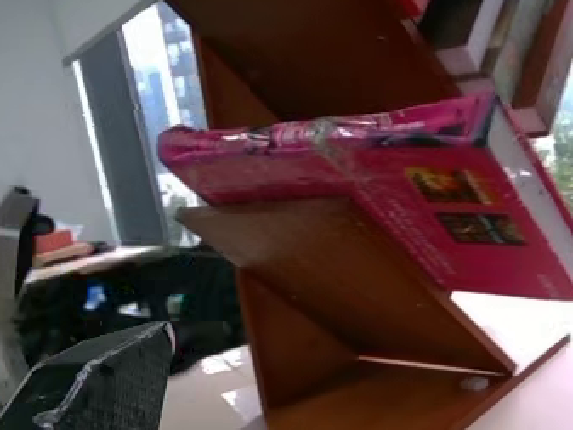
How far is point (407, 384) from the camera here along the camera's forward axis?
20.98 inches

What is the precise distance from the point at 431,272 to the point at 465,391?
0.128 meters

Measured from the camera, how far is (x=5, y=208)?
0.368 m

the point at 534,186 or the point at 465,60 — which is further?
the point at 465,60

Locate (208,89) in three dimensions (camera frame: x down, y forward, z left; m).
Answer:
(-0.095, 0.530, 0.058)

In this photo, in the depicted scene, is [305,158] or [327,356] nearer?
[305,158]

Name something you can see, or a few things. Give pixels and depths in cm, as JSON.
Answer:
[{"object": "wooden bookshelf", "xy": [323, 269], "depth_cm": 46.7}, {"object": "book", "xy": [393, 182], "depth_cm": 34.5}]

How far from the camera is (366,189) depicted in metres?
0.363

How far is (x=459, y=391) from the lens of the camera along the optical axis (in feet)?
1.629

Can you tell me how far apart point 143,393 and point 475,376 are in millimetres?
472

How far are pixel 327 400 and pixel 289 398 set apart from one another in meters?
0.035

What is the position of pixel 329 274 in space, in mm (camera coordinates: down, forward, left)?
(42, 469, -31)

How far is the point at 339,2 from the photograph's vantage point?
0.424 metres

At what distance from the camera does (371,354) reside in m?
0.597

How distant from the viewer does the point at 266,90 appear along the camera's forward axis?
535 mm

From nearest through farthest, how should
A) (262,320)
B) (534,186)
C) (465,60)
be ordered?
(534,186), (465,60), (262,320)

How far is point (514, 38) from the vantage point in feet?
1.485
